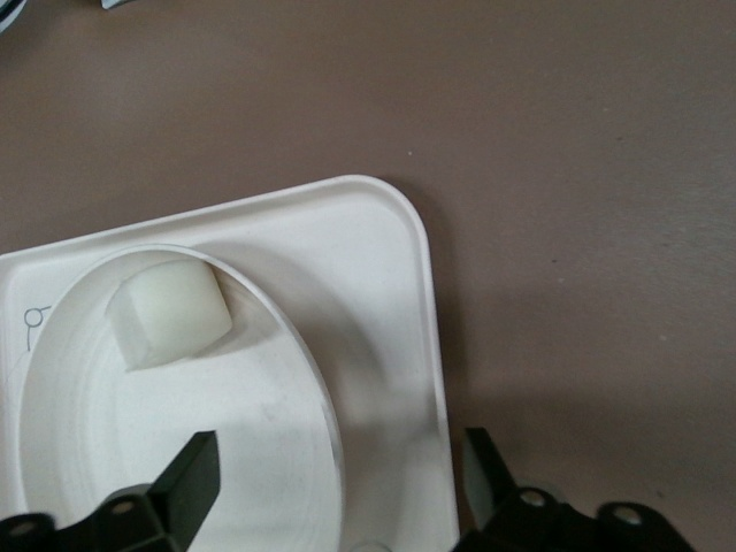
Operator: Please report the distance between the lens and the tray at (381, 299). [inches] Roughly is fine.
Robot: 8 inches.
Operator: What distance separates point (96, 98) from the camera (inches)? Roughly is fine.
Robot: 11 inches.
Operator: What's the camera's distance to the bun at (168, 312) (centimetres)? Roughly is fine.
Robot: 19 centimetres.
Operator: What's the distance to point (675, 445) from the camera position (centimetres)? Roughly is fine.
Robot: 15 centimetres.
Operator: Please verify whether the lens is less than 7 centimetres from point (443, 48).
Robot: No.
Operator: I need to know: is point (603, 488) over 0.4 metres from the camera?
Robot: No.
